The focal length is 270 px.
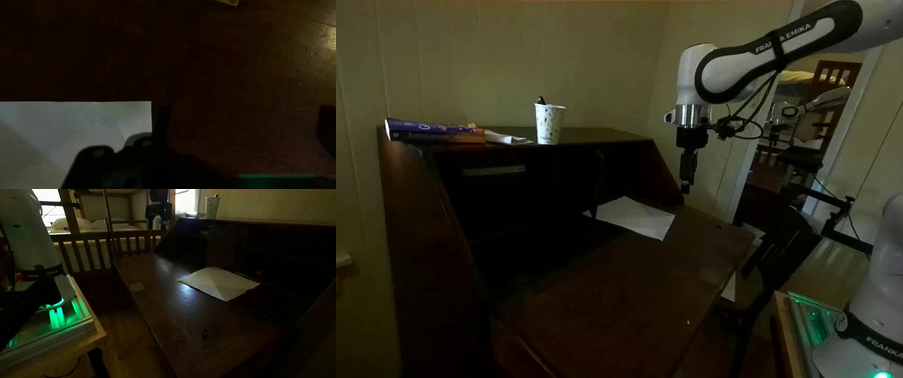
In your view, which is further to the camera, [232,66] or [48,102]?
[48,102]

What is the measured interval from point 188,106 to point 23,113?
239 mm

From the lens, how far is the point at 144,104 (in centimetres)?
39.4

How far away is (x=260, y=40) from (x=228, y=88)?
0.261 ft

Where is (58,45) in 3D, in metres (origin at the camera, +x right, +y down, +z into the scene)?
(-0.152, -0.070, 0.394)

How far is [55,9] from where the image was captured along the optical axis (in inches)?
15.10

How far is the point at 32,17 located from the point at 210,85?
0.864ft

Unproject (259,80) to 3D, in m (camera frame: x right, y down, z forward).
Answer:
(0.128, -0.019, 0.367)

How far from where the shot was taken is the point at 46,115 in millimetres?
416

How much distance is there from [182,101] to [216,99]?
4.8cm

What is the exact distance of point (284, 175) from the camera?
1.282 ft

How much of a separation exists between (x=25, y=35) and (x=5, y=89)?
0.278 ft

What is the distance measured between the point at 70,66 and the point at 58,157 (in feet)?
0.457

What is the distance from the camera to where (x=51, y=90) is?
1.341 feet

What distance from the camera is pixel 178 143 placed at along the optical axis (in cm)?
40.2

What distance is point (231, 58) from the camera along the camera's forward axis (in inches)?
14.40

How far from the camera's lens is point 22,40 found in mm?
399

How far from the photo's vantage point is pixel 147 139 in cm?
11.8

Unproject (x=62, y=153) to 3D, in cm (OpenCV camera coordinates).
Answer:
(-15.5, 8.7, 42.6)

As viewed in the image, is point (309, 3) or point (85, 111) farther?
point (85, 111)

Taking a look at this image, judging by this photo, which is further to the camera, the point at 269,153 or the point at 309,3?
the point at 269,153
